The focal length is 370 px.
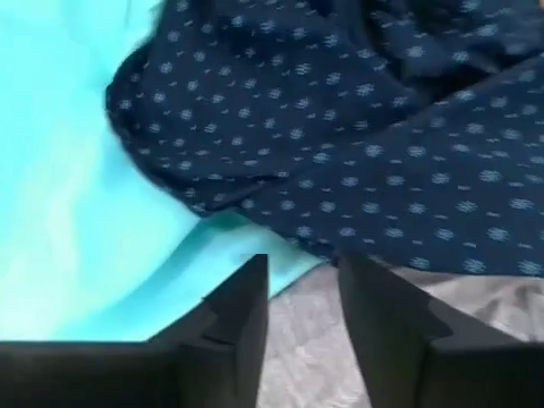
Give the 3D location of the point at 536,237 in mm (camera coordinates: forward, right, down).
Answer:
(138, 100, 13)

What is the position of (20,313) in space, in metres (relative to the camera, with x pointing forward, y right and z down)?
(0.173, -0.121, 0.053)

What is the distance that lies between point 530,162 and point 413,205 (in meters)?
0.052

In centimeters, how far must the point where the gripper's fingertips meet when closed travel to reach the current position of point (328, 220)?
4.9

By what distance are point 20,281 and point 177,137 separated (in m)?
0.102

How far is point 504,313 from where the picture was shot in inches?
6.12

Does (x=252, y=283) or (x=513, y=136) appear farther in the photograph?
(x=513, y=136)

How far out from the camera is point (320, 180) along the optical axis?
15.5 cm

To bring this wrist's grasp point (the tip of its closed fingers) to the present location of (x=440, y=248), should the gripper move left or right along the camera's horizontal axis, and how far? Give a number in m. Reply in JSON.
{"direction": "right", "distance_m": 0.055}

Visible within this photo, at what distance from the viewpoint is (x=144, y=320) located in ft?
0.557

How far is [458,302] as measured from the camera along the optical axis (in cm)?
15.5

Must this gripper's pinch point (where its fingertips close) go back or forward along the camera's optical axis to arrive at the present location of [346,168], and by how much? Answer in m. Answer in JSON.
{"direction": "forward", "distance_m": 0.043}

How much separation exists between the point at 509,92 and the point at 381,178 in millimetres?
67

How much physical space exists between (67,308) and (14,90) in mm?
108

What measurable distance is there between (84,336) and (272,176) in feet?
0.381

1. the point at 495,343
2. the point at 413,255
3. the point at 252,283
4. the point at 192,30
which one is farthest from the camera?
the point at 192,30

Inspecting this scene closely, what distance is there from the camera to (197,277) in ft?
0.570

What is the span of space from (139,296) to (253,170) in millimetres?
82

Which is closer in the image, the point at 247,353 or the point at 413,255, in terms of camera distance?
the point at 247,353

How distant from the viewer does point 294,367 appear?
0.160 m

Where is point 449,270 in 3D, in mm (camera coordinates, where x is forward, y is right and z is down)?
(138, 67, 25)

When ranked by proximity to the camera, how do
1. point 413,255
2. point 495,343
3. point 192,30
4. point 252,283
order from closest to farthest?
point 495,343 → point 252,283 → point 413,255 → point 192,30

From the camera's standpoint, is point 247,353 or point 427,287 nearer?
point 247,353

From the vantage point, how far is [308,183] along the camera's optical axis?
0.514 feet

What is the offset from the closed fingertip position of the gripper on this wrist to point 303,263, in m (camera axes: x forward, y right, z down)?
(0.060, 0.005, 0.007)

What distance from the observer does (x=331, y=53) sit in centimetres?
16.2

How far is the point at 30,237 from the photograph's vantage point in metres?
0.176
